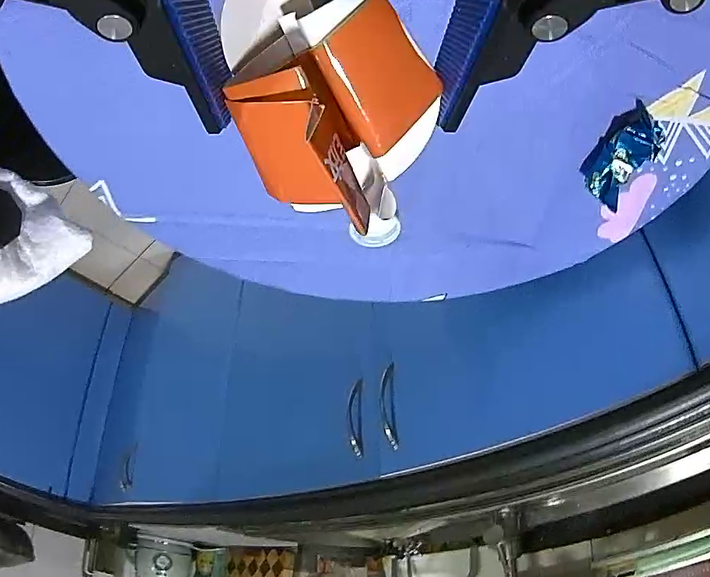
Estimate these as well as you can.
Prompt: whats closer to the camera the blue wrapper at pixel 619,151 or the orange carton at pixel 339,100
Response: orange carton

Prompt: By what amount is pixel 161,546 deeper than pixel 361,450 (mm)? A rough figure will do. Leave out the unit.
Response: 698

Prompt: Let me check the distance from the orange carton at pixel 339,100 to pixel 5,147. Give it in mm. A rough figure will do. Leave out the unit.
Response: 523

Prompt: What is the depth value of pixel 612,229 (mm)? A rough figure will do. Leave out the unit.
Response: 399

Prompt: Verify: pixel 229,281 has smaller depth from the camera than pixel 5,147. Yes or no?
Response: No.

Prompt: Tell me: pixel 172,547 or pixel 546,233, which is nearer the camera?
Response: pixel 546,233

